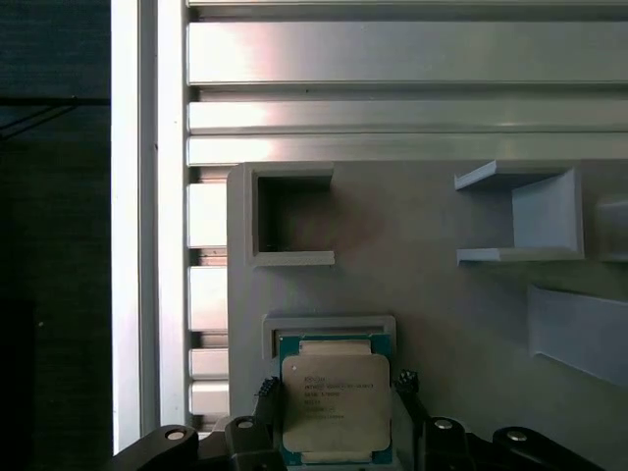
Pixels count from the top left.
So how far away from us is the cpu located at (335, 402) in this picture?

The depth is 0.151 m.

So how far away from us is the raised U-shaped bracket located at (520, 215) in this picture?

The depth is 0.176 m.

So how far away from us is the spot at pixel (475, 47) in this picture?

The depth is 0.190 m.

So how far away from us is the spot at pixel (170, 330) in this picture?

The depth is 0.186 m.

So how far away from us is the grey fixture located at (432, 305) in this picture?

The depth is 0.181 m.

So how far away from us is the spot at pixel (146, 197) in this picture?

The depth is 0.188 m.

